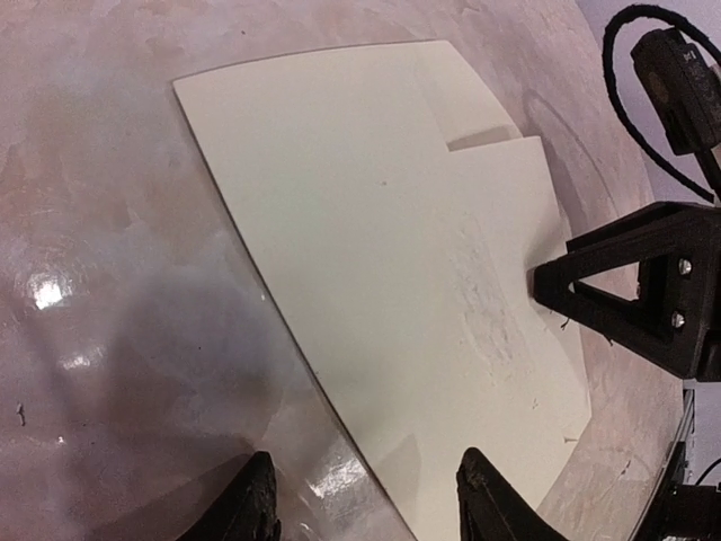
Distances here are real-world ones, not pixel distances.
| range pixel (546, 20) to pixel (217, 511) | 39.2 cm. |
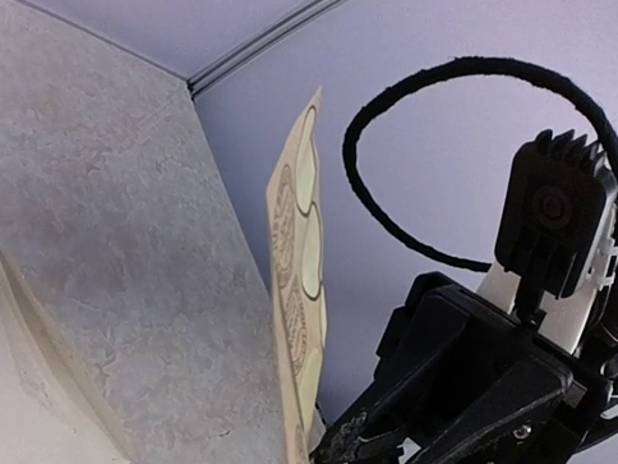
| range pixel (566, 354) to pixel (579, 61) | 69.7 cm. |
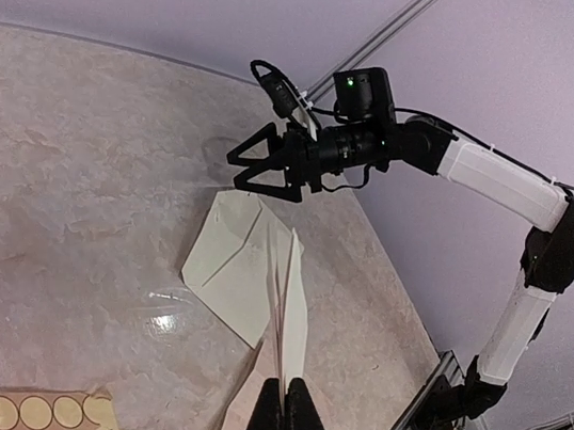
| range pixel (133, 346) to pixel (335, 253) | 40.8 cm. |
